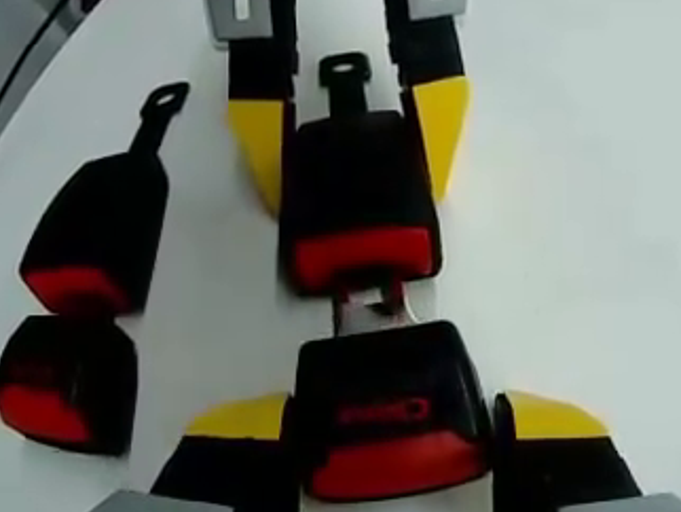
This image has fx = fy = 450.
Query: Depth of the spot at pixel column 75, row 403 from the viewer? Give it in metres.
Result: 0.115 m.
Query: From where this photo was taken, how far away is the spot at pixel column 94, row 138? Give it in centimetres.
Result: 23.6 cm.
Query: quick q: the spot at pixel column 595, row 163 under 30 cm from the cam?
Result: Yes.
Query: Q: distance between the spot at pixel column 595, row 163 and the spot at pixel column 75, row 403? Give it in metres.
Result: 0.220 m.
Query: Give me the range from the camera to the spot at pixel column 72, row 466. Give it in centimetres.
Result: 13.0 cm.
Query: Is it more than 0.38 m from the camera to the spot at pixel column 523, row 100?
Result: No.
